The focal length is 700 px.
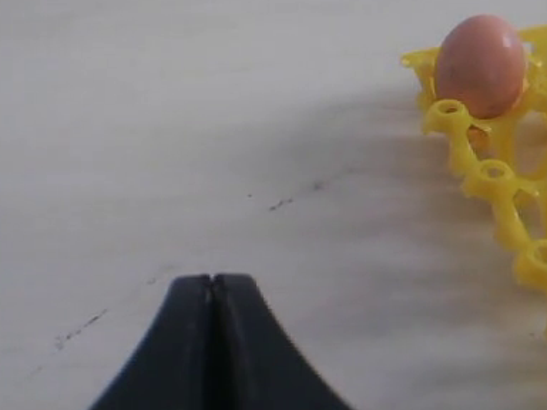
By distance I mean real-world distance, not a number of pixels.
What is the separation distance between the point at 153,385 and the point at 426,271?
0.855ft

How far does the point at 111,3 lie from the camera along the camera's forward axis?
0.576 m

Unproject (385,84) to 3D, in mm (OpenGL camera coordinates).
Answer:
(70, 76, -447)

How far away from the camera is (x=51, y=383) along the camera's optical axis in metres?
0.302

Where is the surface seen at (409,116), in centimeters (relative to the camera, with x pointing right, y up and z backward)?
(8.0, 5.3, -42.0)

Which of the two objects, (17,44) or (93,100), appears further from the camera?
(17,44)

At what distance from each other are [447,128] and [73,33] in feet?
1.052

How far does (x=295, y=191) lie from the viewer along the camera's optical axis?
378 mm

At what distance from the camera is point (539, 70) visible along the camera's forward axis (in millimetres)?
381

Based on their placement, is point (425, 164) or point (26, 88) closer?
point (425, 164)

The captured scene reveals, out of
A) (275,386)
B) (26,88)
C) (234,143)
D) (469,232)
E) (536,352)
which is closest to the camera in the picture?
(275,386)

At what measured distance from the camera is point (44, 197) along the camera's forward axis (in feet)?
1.288

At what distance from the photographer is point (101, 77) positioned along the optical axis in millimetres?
486

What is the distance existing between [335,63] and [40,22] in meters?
0.260

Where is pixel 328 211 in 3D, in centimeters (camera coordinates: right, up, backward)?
(2.8, -0.3, -36.5)

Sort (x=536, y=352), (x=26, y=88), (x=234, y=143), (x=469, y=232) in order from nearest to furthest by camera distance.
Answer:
(x=536, y=352) < (x=469, y=232) < (x=234, y=143) < (x=26, y=88)

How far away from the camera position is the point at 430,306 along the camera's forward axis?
315 millimetres

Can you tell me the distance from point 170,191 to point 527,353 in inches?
7.55

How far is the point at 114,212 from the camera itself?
37.8cm

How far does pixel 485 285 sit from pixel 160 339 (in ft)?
0.825

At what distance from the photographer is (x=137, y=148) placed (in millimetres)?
418

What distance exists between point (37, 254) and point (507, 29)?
26.3 cm

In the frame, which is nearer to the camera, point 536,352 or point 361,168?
point 536,352
